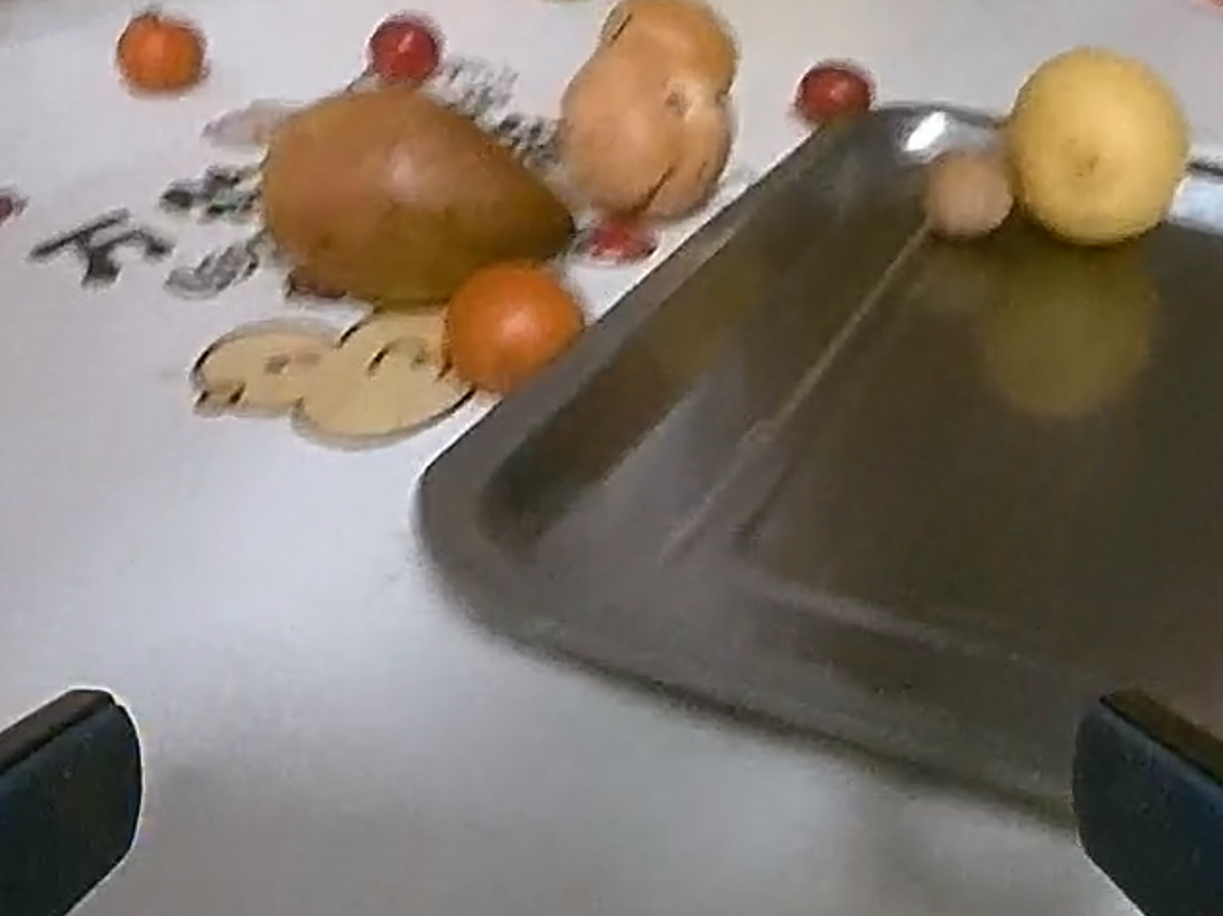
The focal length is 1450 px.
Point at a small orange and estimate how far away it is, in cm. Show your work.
Position in the image: (509, 319)
Opposite edges: (452, 370), (560, 276)
Apparent size = √((560 − 452)² + (370 − 276)²) = 143 px
Physical size ≈ 3.1 cm
Depth = focal length × physical size ÷ apparent size = 1450 × 3.1 ÷ 143 = 31.4 cm
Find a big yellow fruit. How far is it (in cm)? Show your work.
Position in the image: (1098, 136)
Opposite edges: (1075, 53), (1122, 241)
Apparent size = √((1122 − 1075)² + (241 − 53)²) = 194 px
Physical size ≈ 5.5 cm
Depth = focal length × physical size ÷ apparent size = 1450 × 5.5 ÷ 194 = 41.1 cm
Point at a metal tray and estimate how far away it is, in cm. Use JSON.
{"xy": [874, 486], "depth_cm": 29.7}
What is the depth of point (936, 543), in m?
0.28
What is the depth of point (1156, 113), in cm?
38.2
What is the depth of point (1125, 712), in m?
0.12
